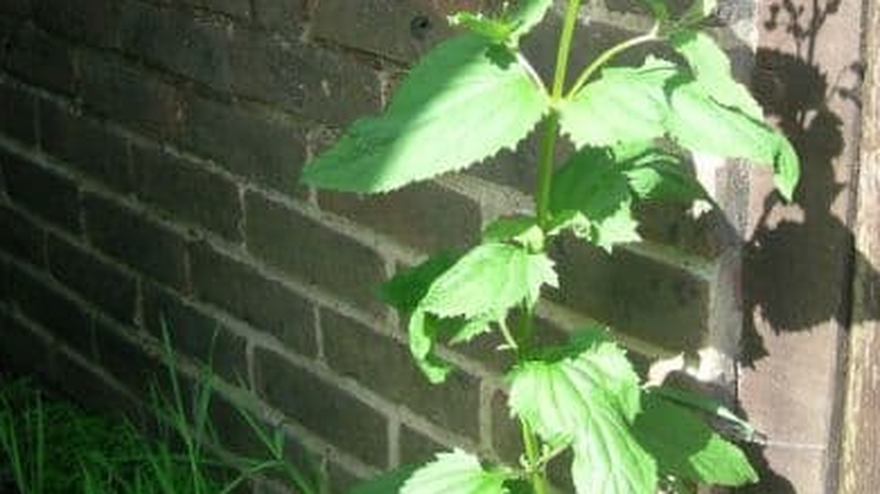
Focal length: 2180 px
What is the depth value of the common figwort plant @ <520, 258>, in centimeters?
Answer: 120.0 cm, roughly.
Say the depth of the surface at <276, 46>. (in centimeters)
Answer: Roughly 170.7 cm.
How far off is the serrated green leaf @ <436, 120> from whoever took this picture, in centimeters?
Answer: 117.6 cm from the camera.
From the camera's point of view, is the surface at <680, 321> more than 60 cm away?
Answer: yep
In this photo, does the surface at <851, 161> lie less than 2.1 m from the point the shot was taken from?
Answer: yep
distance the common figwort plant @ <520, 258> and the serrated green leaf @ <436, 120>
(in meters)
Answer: I get 0.092 m.
